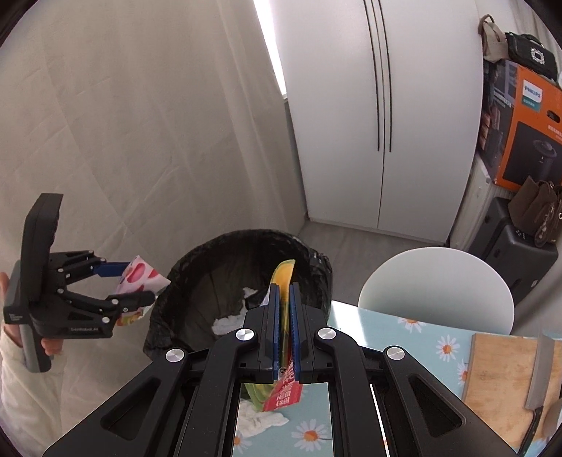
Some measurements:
Distance (the surface at (158, 89), the surface at (272, 241)): 52.9 cm
the surface at (272, 241) depth (from camera): 34.6 cm
the surface at (325, 420) depth: 26.5 cm
